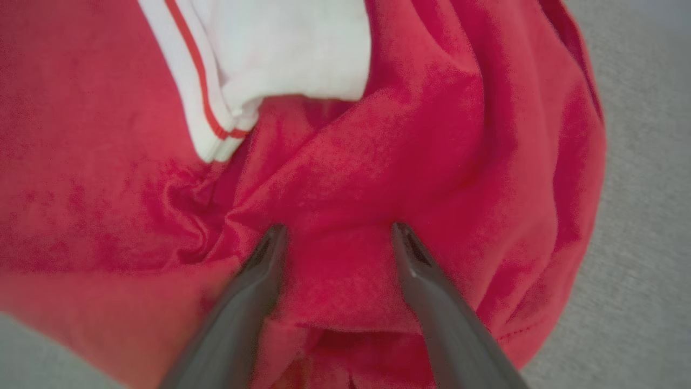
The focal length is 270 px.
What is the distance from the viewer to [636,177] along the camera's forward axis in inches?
4.66

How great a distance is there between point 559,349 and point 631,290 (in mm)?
43

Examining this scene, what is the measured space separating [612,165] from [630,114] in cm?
3.2

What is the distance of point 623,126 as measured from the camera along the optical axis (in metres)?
0.124

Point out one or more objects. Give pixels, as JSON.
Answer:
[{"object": "garment", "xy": [431, 152]}, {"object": "white sleeve", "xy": [270, 54]}]

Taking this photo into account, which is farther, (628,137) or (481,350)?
(628,137)

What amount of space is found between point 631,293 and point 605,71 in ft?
0.356

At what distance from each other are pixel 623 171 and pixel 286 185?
0.153 meters

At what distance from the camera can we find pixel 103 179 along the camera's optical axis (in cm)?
9.7

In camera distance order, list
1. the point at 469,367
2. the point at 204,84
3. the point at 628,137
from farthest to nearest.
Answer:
the point at 628,137
the point at 204,84
the point at 469,367

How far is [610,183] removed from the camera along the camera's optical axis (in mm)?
117

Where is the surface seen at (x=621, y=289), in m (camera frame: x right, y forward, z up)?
(0.119, 0.108, -0.045)

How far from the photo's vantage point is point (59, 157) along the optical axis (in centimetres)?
9.6

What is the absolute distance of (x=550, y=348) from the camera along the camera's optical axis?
0.103m

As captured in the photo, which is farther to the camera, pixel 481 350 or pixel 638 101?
pixel 638 101

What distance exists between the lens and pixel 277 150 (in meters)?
0.095

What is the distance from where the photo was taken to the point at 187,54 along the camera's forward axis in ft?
0.296

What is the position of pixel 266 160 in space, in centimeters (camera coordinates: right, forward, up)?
(-2.8, 9.5, 0.9)
